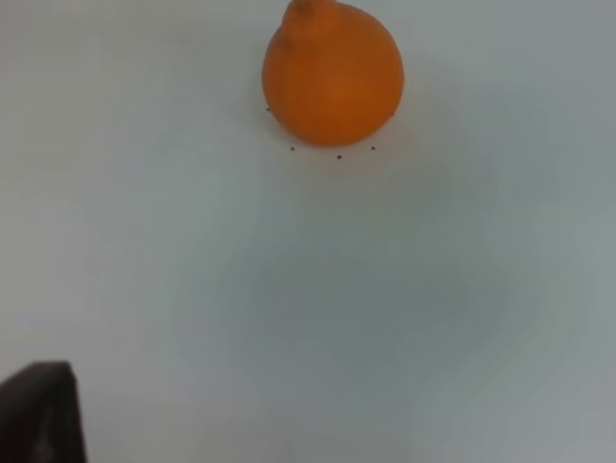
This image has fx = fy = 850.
Measured at the fingertips, my distance to the orange is 34 cm.
